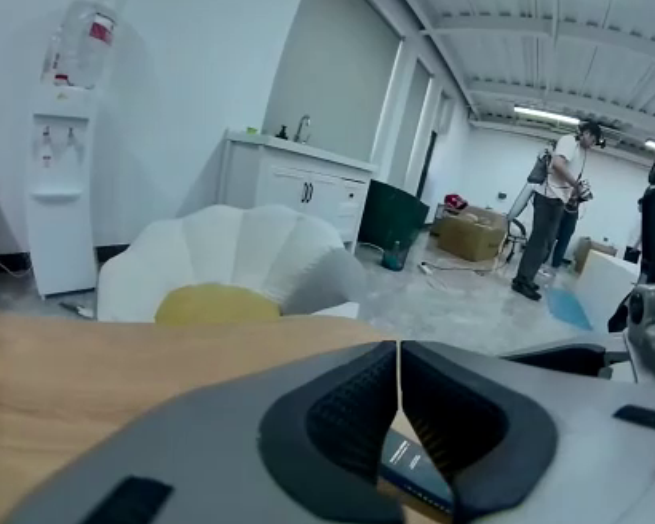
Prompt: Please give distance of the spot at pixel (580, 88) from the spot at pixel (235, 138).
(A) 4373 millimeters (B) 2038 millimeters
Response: (A)

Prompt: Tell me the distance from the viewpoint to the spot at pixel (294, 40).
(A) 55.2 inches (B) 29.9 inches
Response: (A)

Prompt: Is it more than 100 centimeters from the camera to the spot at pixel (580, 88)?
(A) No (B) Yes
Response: (B)

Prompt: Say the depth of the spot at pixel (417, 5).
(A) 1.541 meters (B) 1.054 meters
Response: (A)

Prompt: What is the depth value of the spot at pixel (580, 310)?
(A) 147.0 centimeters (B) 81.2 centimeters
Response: (A)

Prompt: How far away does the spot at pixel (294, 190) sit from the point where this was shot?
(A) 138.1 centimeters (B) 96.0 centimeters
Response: (A)

